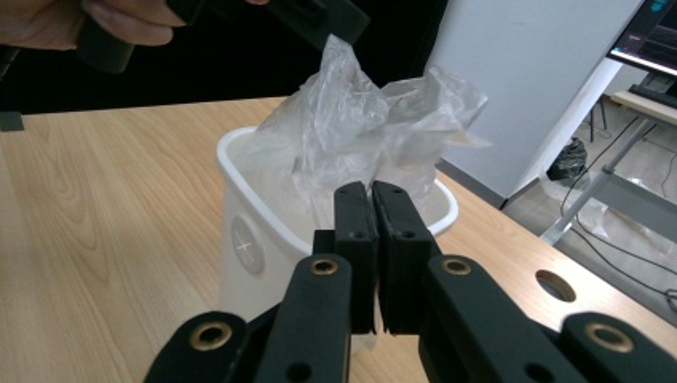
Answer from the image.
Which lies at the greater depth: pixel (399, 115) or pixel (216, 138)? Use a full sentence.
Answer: Of pixel (399, 115) and pixel (216, 138), the camera is farther from pixel (216, 138).
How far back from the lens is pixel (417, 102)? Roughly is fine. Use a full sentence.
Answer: Relative to the camera, pixel (417, 102) sits at a depth of 15 cm.
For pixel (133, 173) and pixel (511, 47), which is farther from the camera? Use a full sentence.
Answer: For pixel (133, 173) versus pixel (511, 47), the deeper object is pixel (511, 47).
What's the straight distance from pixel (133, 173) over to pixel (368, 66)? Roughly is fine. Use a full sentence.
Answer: The 3D distance between pixel (133, 173) and pixel (368, 66) comes to 142 cm.
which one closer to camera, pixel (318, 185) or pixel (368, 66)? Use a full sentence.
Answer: Checking pixel (318, 185) against pixel (368, 66), the one with less depth is pixel (318, 185).
